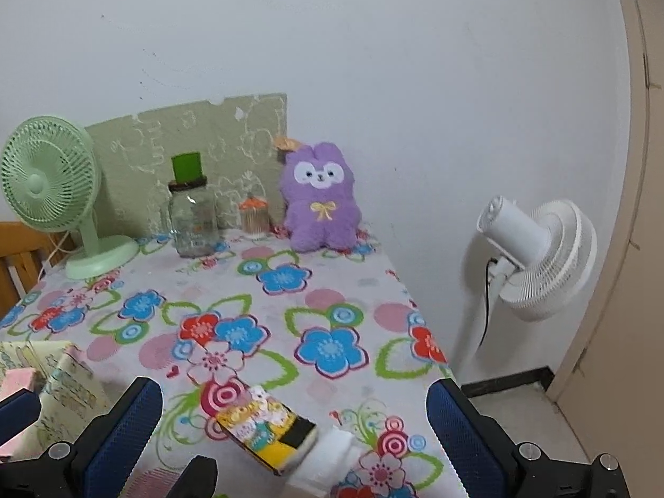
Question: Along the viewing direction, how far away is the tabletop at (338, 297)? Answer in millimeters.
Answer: 450 mm

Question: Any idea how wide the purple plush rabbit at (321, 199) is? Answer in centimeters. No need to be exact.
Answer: 13 cm

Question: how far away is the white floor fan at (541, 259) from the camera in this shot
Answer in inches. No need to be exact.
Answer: 21 in

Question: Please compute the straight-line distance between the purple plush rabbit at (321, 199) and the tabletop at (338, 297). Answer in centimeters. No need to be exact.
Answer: 20 cm

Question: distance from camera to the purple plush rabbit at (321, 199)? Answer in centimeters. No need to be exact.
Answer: 56 cm

